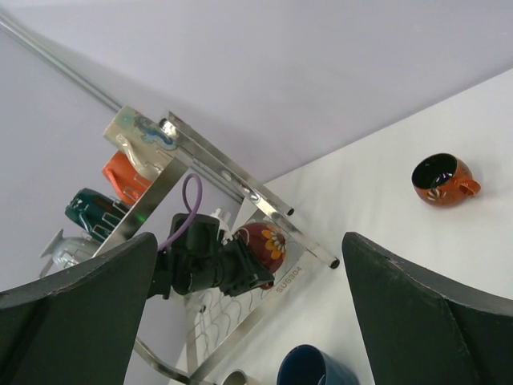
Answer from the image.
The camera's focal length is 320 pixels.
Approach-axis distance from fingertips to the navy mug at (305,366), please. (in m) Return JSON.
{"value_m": 0.02}
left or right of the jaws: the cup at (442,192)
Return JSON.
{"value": "right"}
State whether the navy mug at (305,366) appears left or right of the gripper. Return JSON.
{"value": "right"}
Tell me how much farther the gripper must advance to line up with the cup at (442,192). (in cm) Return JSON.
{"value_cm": 23}
